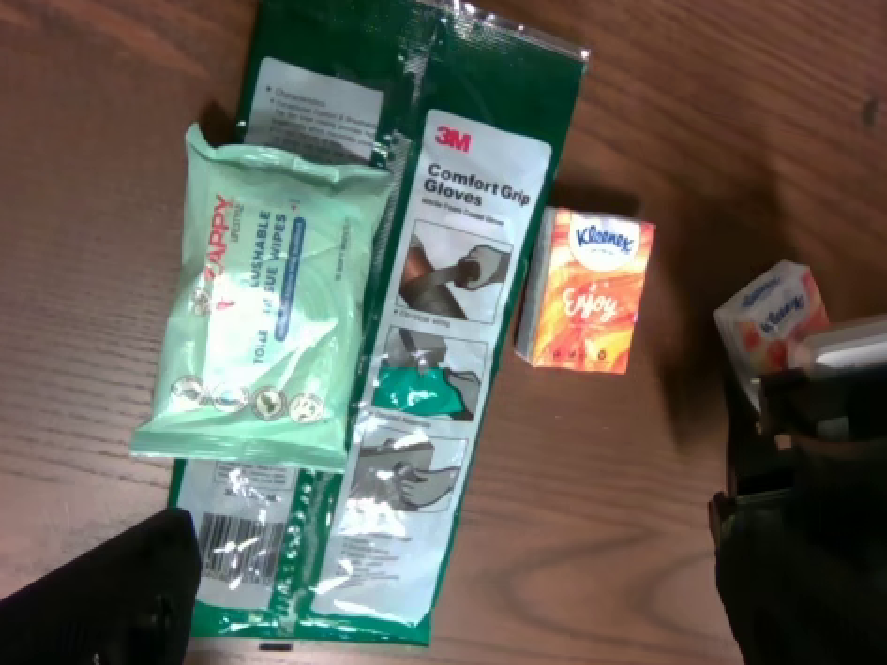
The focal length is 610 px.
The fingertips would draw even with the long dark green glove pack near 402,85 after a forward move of 19.8 cm.
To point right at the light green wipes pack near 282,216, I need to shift 6.4 cm to the left and 1.1 cm up.
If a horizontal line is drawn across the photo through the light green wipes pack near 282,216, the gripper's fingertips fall below it.
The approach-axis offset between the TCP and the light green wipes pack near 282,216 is 15.1 cm.
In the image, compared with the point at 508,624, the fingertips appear higher.
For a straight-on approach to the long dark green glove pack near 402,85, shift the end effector 2.2 cm to the left and 5.3 cm up.
